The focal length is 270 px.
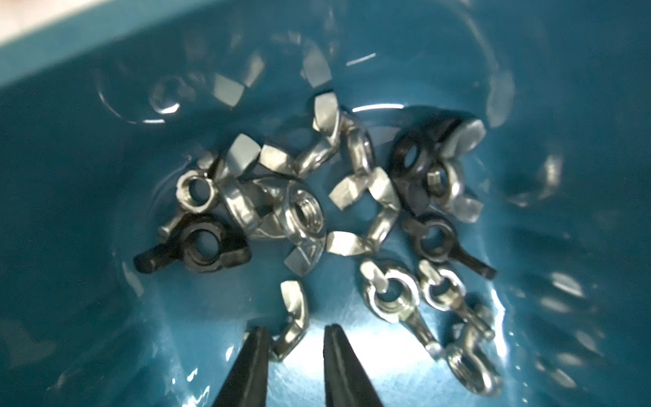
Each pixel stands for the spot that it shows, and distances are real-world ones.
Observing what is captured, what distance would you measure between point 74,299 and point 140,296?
0.024m

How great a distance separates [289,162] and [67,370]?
0.297ft

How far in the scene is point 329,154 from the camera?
9.2 cm

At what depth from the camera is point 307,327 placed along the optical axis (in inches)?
4.32

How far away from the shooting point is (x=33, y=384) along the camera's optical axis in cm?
6.7

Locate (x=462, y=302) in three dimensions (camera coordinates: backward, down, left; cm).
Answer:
(-11.0, 3.4, -5.0)

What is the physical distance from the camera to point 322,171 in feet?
0.324

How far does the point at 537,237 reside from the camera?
9.6cm

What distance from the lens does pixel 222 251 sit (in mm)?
94

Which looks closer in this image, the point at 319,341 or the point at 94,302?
the point at 94,302

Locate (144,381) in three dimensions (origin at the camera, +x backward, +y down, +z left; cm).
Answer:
(-10.2, 6.5, 7.1)

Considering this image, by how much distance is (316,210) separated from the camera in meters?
0.099

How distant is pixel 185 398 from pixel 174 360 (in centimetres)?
1.6

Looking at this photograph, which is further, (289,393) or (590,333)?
(289,393)

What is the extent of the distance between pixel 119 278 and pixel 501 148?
5.52 inches

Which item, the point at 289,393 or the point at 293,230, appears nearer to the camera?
the point at 293,230

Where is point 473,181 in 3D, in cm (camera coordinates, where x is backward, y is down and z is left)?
(-10.3, -0.8, -5.2)

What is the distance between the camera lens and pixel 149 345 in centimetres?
10.5

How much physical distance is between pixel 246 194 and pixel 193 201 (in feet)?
0.076

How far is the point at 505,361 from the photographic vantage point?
0.120 meters

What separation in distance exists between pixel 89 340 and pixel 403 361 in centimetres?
11.5
